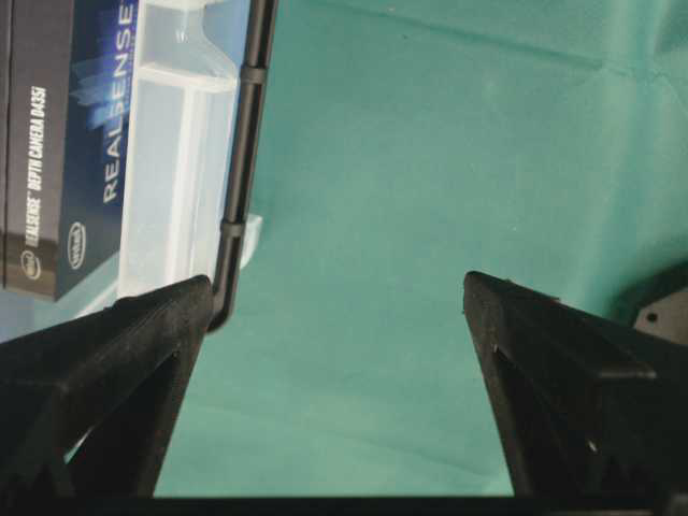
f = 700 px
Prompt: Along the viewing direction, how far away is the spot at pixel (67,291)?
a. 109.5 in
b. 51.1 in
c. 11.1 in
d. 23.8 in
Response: c

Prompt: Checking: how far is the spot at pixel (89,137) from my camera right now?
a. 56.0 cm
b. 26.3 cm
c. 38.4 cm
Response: b

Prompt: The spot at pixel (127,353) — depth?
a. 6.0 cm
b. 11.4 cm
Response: b

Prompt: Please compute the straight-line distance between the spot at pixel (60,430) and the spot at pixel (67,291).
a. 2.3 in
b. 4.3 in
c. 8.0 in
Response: c

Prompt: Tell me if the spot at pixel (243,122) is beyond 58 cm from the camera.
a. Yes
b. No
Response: b

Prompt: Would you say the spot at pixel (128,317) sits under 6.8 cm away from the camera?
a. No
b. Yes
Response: a

